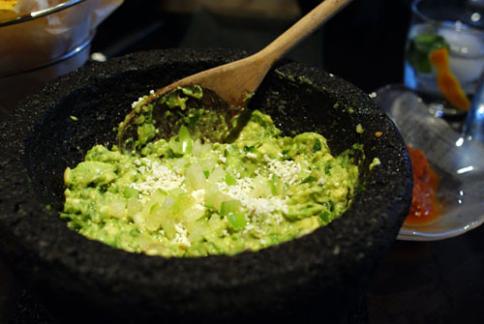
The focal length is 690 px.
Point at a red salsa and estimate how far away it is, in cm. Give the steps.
Pixel: (422, 191)
Edges: (420, 150), (424, 222)
Size in pixels = sqrt((424 - 420)^2 + (222 - 150)^2) = 72 px
Physical size ≈ 4.5 cm
Depth = focal length * physical size / size in pixels = 690 * 4.5 / 72 = 43.1 cm
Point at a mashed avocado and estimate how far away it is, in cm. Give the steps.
Pixel: (209, 191)
Edges: (64, 206), (357, 177)
Size in pixels = sqrt((357 - 64)^2 + (206 - 177)^2) = 294 px
Physical size ≈ 15.1 cm
Depth = focal length * physical size / size in pixels = 690 * 15.1 / 294 = 35.4 cm
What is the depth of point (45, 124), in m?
0.354
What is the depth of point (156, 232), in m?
0.340
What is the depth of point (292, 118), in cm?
39.5
